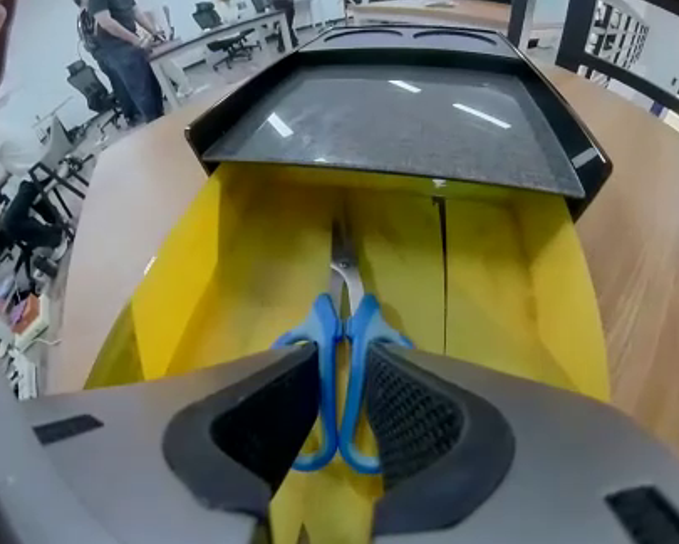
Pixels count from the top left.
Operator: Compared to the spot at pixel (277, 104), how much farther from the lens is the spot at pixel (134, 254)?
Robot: 4.4 centimetres.
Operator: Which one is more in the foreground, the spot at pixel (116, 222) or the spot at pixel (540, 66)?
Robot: The spot at pixel (116, 222).
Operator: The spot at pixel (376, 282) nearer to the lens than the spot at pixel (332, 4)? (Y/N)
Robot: Y.
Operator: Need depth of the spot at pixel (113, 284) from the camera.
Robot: 17.9 centimetres.
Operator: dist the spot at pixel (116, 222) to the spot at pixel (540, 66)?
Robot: 71.0 centimetres.
